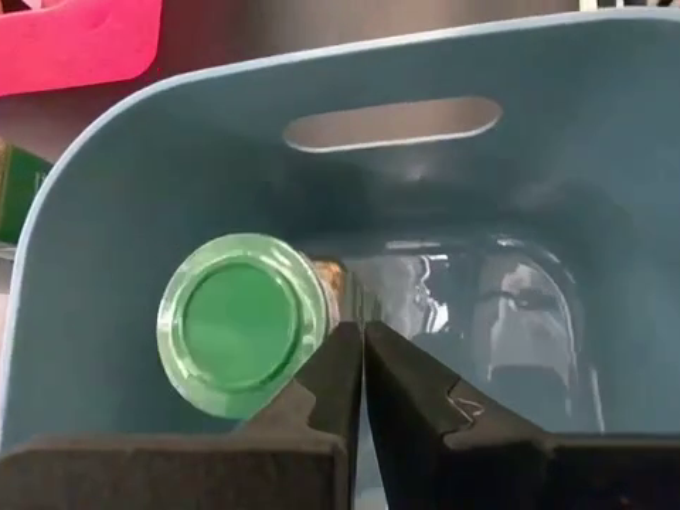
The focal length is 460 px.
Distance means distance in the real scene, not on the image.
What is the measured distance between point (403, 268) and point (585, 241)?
0.07m

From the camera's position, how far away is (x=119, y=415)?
0.14 metres

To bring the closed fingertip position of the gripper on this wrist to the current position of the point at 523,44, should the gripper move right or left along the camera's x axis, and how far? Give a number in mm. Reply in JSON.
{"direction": "right", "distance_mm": 34}

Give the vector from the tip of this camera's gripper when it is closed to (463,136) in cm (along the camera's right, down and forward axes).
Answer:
(3.1, -5.5, 2.6)

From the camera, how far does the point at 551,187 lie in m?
0.16

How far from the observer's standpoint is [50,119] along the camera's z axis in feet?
0.88

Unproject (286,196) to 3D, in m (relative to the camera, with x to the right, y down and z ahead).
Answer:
(-0.020, -0.022, 0.173)

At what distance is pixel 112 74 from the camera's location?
255 millimetres

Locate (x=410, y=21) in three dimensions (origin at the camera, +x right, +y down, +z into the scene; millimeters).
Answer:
(36, -121, 239)

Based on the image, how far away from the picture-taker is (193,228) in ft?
0.53

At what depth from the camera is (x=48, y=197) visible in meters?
0.11

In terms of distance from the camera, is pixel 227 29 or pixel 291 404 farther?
pixel 227 29

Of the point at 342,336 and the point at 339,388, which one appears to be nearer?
the point at 339,388

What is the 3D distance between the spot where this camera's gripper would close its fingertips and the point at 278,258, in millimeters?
28

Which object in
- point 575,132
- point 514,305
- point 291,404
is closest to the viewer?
point 291,404

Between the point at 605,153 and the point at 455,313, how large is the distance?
9.3 centimetres

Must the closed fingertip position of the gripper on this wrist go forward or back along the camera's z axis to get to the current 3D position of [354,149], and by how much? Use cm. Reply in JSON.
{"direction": "forward", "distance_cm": 3.4}

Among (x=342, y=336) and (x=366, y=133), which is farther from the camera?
(x=366, y=133)

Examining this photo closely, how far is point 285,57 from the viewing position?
107 mm

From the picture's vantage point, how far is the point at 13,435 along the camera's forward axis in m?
0.11

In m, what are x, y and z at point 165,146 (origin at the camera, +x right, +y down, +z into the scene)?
(-0.050, -0.031, 0.129)

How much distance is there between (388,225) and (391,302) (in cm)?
3.5

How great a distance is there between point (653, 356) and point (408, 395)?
131 millimetres

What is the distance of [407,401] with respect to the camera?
7.0 centimetres

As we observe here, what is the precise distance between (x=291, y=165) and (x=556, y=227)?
0.357 feet

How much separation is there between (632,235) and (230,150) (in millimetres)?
133

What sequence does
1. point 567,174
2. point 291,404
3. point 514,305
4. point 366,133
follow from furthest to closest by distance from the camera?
point 366,133 → point 514,305 → point 567,174 → point 291,404
